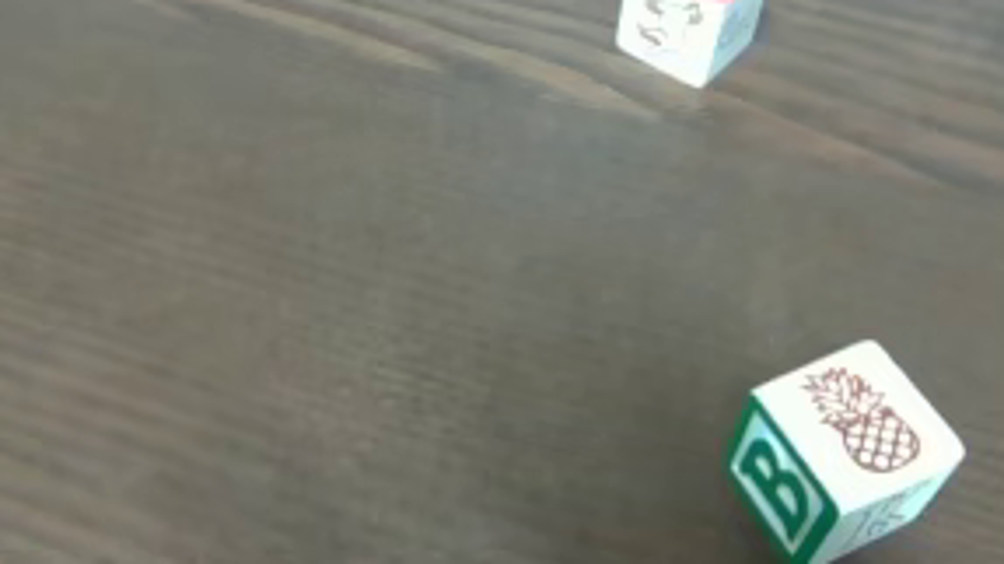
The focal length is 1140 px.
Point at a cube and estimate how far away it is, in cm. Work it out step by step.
Location: (844, 446)
Endpoints: (745, 499), (930, 407)
Size in the image = √((930 − 745)² + (499 − 407)²) = 207 px
Real size ≈ 4.1 cm
Distance from the camera = focal length × real size ÷ size in the image = 1140 × 4.1 ÷ 207 = 22.6 cm
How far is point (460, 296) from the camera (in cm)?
26.6
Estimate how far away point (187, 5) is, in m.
0.33
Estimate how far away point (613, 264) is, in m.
0.28
